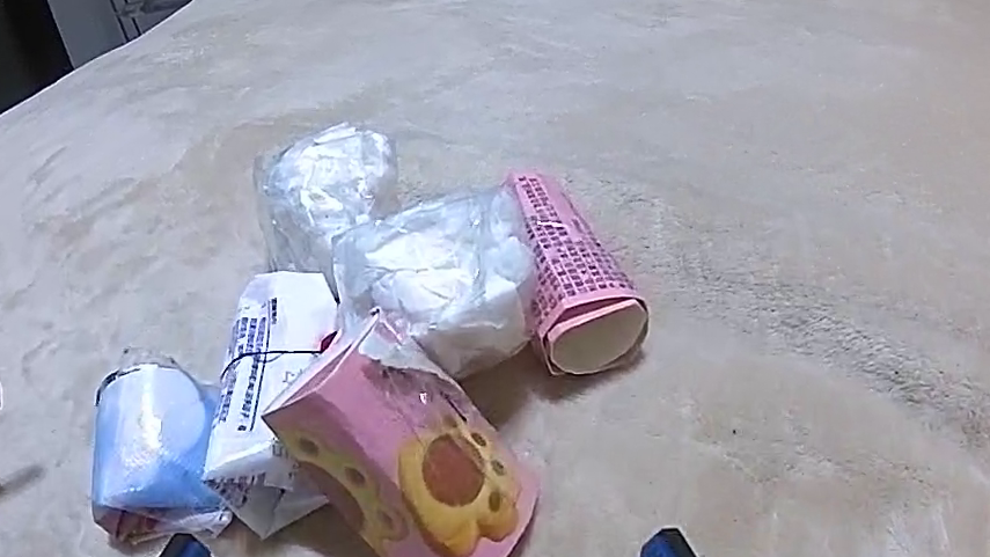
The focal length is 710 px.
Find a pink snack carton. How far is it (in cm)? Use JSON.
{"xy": [379, 425], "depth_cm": 14.7}
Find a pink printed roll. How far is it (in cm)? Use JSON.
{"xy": [585, 310], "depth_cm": 18.5}
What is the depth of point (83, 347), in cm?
25.6
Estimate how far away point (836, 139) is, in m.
0.259
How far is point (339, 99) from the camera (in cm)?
34.7
